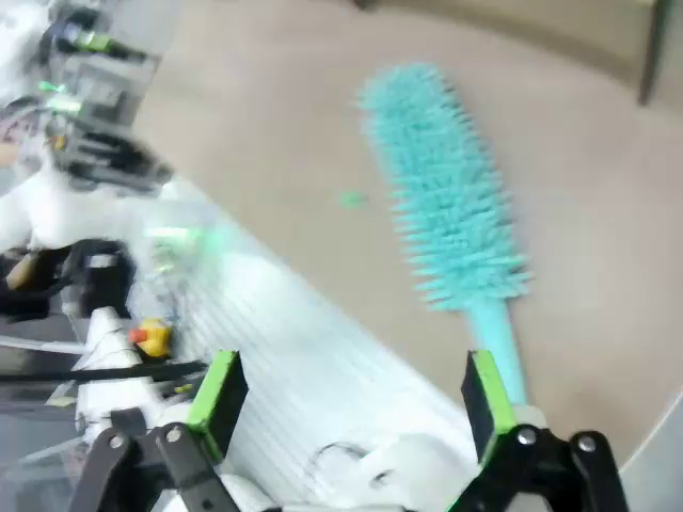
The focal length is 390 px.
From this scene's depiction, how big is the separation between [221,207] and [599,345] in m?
0.58

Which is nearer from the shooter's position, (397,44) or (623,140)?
(623,140)

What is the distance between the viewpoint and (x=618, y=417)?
0.950 ft

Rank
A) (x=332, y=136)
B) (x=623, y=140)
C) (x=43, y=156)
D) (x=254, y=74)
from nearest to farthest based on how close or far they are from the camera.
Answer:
(x=623, y=140), (x=332, y=136), (x=254, y=74), (x=43, y=156)

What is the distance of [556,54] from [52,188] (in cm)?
89.1

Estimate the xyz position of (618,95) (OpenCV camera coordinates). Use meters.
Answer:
(0.296, -0.179, 0.308)

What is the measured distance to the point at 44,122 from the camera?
205.4 cm

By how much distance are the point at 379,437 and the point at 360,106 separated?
1.656ft

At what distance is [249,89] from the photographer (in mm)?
616

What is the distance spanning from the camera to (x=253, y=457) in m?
0.74

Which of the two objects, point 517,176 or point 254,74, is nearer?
point 517,176

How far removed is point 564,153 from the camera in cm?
34.3

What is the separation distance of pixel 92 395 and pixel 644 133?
56.85 inches

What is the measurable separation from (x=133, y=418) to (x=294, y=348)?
479 mm

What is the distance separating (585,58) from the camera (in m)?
0.33

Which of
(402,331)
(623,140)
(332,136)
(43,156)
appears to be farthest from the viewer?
(43,156)

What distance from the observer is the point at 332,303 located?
19.39 inches

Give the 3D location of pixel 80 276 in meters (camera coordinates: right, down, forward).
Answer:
(-1.592, 0.081, 1.985)

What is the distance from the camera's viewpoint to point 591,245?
324 millimetres

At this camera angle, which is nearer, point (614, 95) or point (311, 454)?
point (614, 95)

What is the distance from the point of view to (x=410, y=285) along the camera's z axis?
0.43 meters

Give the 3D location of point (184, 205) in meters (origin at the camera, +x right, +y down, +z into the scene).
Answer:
(-0.401, -0.149, 0.924)

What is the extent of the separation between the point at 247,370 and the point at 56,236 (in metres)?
0.48
